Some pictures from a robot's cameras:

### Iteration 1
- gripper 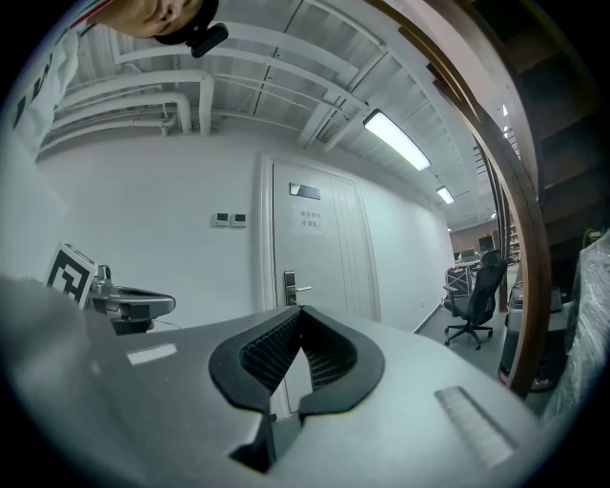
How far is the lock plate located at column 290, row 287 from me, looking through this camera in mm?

892 mm.

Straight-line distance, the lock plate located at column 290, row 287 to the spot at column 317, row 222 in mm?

530 mm.

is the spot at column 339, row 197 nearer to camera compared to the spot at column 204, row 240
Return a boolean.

False


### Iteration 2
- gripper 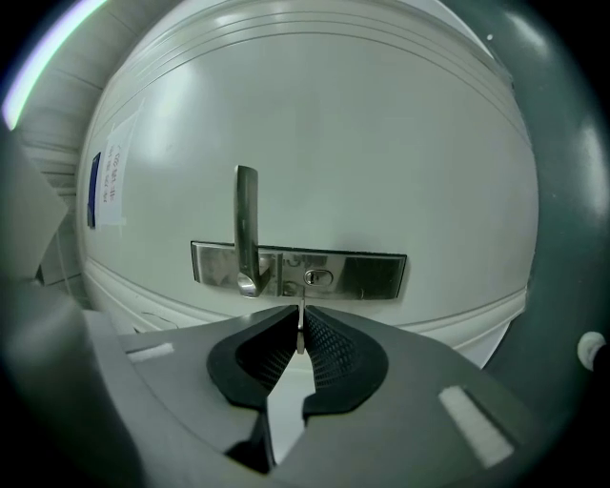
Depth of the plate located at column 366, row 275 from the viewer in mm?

183 mm.

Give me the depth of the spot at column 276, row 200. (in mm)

174 mm.


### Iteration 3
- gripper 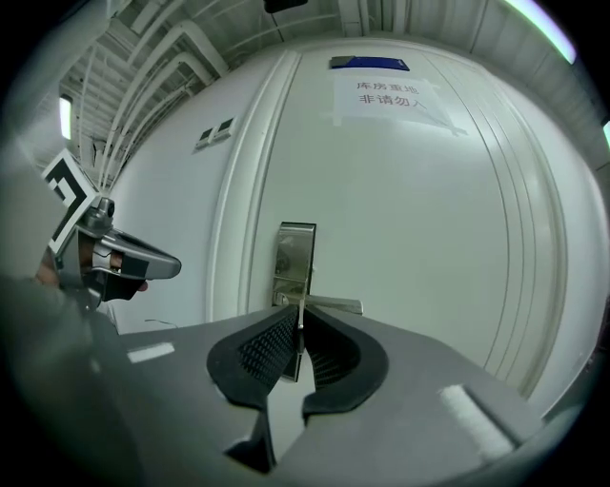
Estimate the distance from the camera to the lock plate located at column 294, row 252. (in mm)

253 mm.

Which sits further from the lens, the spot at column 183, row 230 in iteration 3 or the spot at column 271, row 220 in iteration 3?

The spot at column 183, row 230 in iteration 3.

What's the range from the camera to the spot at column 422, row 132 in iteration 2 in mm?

151 mm.

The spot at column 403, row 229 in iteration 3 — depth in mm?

213 mm.

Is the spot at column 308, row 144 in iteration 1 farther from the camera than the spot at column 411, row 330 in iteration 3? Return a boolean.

True

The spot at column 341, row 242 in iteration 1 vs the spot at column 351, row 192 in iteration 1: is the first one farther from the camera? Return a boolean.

False

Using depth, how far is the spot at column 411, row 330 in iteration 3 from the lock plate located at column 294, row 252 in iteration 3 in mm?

249 mm.

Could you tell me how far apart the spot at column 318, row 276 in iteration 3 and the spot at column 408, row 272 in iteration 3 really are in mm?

151 mm.

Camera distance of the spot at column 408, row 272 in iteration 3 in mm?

203 mm.

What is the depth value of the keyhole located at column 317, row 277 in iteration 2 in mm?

184 mm.

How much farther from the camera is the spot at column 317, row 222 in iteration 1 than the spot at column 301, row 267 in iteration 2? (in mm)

932 mm.

